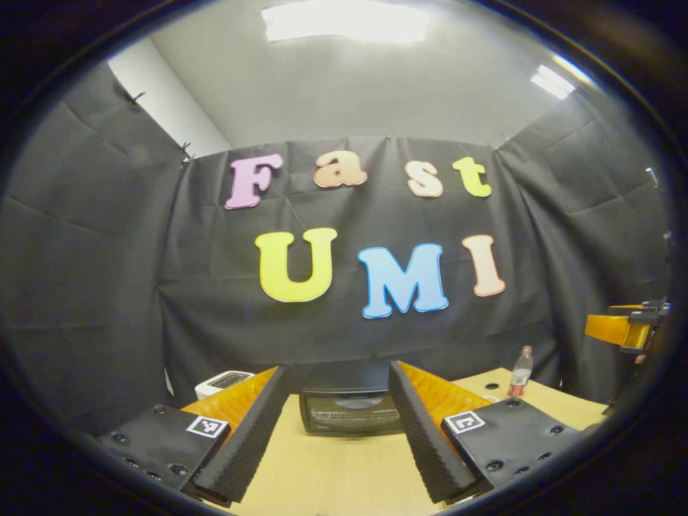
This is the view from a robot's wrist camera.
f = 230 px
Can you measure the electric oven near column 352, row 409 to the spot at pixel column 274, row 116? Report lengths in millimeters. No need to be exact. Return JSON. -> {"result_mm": 2860}
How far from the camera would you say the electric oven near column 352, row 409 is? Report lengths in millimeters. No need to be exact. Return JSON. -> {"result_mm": 477}
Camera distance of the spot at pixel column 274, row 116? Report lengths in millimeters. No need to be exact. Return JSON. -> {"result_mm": 2033}
